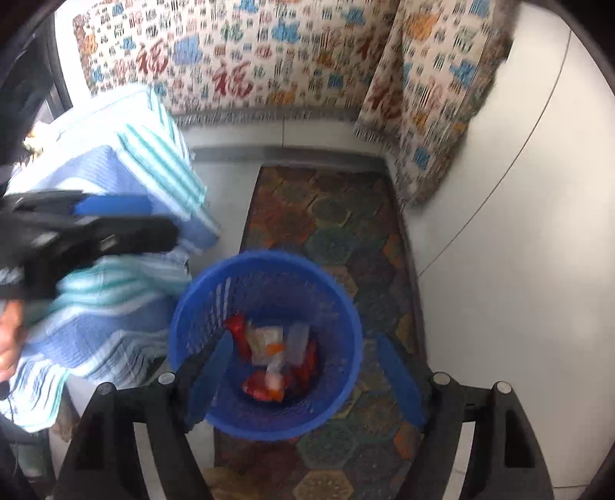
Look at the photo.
[request] Give me the depth of pixel [438, 181]. Use millimeters.
[reply] about 407 millimeters
[request] More than 1000 millimeters between the camera and pixel [176, 85]?
[reply] no
[request] Say whether pixel [318, 312] is located less than 810 millimeters from the camera that shot this.
[reply] yes
[request] Distance of pixel [128, 399] from the lens in millimeters?
[reply] about 54 millimeters
[request] Work out how far pixel [438, 181] is from pixel [176, 85]. Use millimeters.
[reply] about 746 millimeters
[request] Given pixel [329, 235] and pixel [269, 365], return the one closer to the camera.
[reply] pixel [269, 365]
[request] From where this photo was taken, how far away is pixel [442, 242] in millimeters?
[reply] about 409 millimeters
[request] how far is pixel [329, 235] from pixel [442, 242] in real life
Use millimeters.
[reply] about 335 millimeters
